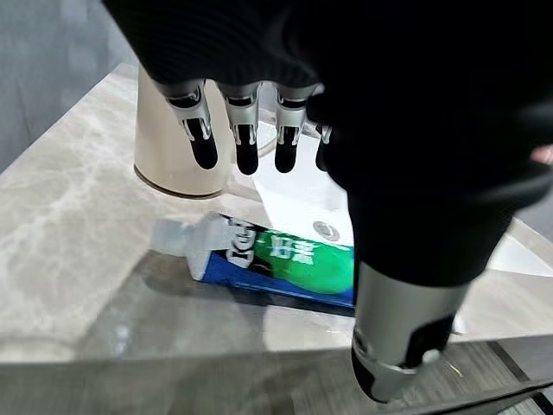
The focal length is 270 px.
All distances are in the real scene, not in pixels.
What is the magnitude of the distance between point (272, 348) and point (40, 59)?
58.3 centimetres

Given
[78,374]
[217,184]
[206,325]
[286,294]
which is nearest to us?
[78,374]

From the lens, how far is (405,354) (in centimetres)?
9.2

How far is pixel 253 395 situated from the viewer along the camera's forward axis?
4.83 inches

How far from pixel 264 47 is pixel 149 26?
29 mm

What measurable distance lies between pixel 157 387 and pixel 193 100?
126 millimetres

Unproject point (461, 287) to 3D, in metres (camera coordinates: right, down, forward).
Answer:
(0.045, 0.016, 0.067)

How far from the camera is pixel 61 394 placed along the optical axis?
0.313 ft

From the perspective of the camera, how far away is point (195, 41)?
0.07 metres

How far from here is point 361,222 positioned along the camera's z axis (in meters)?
0.07

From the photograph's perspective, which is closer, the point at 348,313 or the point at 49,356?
the point at 49,356

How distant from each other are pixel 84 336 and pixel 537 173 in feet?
0.51

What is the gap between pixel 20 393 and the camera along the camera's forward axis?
0.297 feet

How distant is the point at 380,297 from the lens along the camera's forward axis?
8.2 cm

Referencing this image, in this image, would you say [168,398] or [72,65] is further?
[72,65]

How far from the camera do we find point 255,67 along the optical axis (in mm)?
72

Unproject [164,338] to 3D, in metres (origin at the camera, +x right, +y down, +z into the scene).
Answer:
(-0.054, 0.053, 0.125)

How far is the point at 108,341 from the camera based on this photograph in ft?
0.38

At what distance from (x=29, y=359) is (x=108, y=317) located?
0.095 ft

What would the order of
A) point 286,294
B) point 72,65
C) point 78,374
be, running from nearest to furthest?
1. point 78,374
2. point 286,294
3. point 72,65

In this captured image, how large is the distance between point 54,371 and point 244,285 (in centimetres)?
8.5

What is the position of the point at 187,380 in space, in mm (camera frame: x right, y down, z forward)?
(-40, 67, 116)

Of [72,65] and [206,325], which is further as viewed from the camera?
[72,65]
